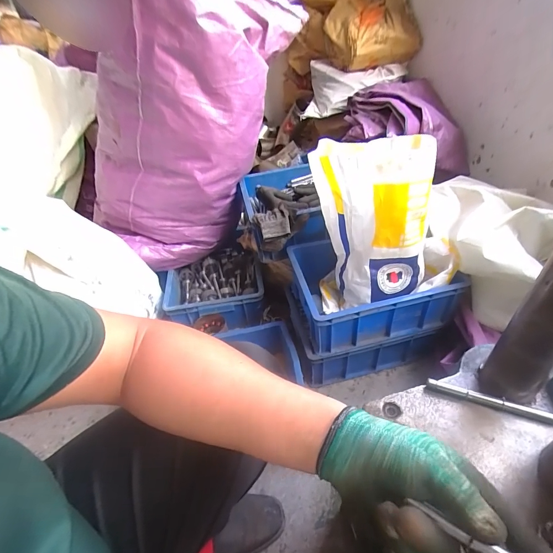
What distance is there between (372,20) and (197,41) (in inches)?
28.99

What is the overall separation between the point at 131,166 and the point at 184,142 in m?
0.170

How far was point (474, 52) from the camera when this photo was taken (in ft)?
3.233

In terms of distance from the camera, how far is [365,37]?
1.093 metres

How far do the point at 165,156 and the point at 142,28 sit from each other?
248mm

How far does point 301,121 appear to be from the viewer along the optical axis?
1.278 m

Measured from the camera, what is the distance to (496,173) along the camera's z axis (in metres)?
0.988

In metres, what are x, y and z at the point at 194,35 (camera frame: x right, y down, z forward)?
(-0.160, -0.482, 0.721)

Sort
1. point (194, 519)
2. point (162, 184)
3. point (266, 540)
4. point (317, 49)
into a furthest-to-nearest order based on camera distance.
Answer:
point (317, 49) > point (162, 184) > point (266, 540) > point (194, 519)

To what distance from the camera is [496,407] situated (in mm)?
354

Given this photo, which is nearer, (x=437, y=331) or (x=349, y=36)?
(x=437, y=331)

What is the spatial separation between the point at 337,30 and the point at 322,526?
1.410 m

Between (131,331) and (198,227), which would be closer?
(131,331)

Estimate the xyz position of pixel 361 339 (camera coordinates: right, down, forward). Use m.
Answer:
(0.219, 0.161, 0.803)

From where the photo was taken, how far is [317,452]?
0.899 feet

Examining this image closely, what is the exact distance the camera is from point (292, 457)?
0.285 m

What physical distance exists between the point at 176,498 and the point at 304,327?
572mm

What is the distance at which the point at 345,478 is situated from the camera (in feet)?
0.826

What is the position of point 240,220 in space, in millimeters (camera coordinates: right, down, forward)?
(-134, -214, 1342)

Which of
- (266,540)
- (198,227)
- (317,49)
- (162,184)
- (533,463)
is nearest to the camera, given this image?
(533,463)

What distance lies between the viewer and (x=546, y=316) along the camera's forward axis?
0.928ft

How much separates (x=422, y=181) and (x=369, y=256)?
0.193 meters

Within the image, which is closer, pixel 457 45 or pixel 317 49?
pixel 457 45
